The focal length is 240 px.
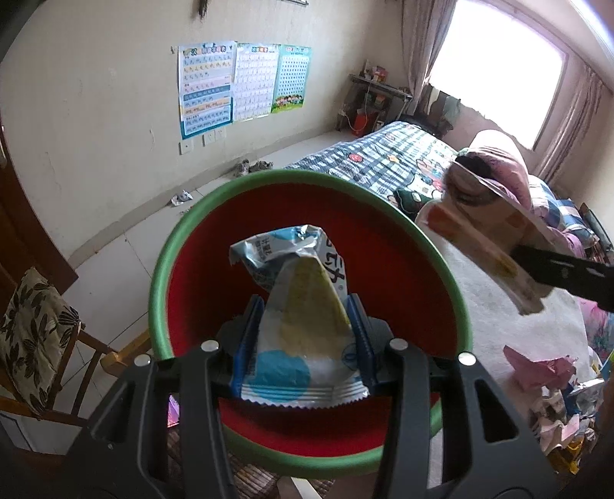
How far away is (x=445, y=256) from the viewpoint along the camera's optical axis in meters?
0.26

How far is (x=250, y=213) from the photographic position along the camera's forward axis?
0.689ft

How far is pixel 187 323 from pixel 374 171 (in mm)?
1070

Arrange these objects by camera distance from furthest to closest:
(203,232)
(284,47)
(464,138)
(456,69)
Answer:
1. (464,138)
2. (456,69)
3. (284,47)
4. (203,232)

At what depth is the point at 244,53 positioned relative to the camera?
108.2 centimetres

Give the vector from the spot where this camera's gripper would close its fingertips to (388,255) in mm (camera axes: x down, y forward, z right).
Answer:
(-21, 103, 86)

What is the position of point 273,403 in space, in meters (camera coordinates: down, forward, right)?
(0.057, 0.069, -0.011)

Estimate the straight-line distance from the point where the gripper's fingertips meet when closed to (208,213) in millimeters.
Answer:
103

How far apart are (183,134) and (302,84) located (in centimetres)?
111.9

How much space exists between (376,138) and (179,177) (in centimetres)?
128.6

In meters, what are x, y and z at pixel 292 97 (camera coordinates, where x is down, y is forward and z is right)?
(-1.205, 1.710, -0.111)

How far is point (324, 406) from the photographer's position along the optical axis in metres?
0.07

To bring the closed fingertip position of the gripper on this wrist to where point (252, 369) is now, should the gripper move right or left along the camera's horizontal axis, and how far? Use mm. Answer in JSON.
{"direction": "left", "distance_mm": 19}

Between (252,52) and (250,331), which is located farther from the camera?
(252,52)

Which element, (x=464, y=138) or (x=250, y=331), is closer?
(x=250, y=331)

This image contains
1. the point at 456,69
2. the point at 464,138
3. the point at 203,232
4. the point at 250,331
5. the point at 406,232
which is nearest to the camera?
the point at 250,331

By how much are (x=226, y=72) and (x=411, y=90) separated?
206.2cm

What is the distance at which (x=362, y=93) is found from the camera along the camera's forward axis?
2.35 m

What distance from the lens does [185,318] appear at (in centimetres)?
15.1

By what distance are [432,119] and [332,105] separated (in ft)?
3.86

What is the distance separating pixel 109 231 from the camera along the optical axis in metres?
1.03

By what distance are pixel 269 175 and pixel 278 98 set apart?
1.76 metres

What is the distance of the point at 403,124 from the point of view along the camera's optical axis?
1.82 m

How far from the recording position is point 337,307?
92mm

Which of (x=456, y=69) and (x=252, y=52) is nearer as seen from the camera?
(x=252, y=52)

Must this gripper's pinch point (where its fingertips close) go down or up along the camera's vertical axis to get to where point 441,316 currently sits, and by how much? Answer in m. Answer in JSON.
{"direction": "down", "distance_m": 0.029}

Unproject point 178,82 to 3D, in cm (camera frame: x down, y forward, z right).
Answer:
(-84.8, 90.5, -67.5)
